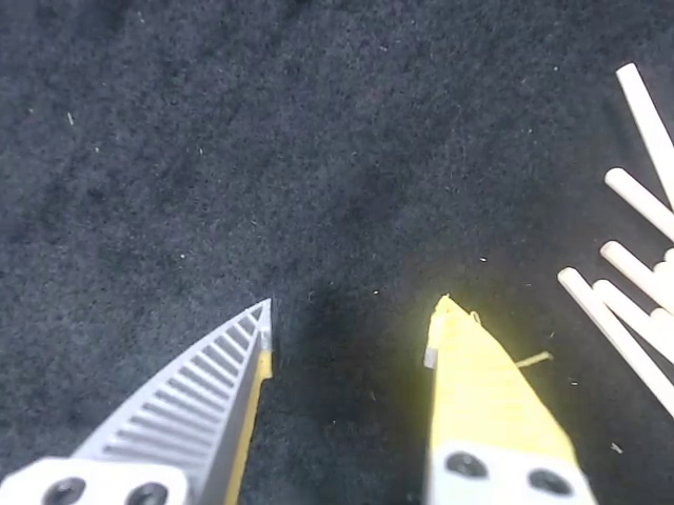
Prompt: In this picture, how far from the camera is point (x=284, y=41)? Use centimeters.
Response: 14.4 centimeters.

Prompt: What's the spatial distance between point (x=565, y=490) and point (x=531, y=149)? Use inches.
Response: 4.1 inches.

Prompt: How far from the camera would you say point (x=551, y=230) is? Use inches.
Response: 5.7 inches.

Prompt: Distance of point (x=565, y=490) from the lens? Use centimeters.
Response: 7.2 centimeters.

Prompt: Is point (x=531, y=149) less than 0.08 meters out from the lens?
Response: No.

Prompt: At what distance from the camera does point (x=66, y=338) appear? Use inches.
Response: 5.6 inches.

